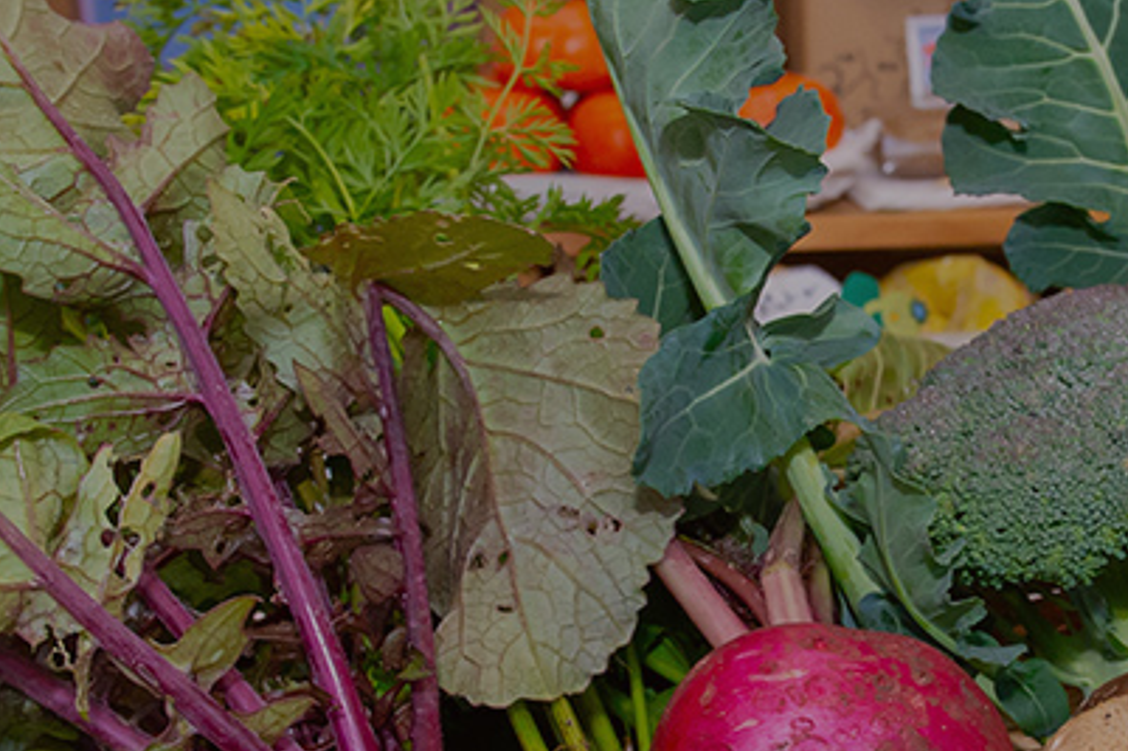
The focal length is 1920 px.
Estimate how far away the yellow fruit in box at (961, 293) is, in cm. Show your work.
Endpoints: (879, 319), (1018, 280)
Real size: about 10.8 cm
Size in pixels = sqrt((1018 - 879)^2 + (319 - 280)^2) = 144 px
Depth = focal length * real size / size in pixels = 1920 * 10.8 / 144 = 144.0 cm
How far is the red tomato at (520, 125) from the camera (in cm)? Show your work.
Endpoints: (483, 125), (569, 125)
Real size: about 4.2 cm
Size in pixels = 569 - 483 = 86 px
Depth = focal length * real size / size in pixels = 1920 * 4.2 / 86 = 93.8 cm
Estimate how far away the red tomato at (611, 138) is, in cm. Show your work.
Endpoints: (612, 87), (612, 176)
Real size: about 6.7 cm
Size in pixels = 176 - 87 = 89 px
Depth = focal length * real size / size in pixels = 1920 * 6.7 / 89 = 144.5 cm
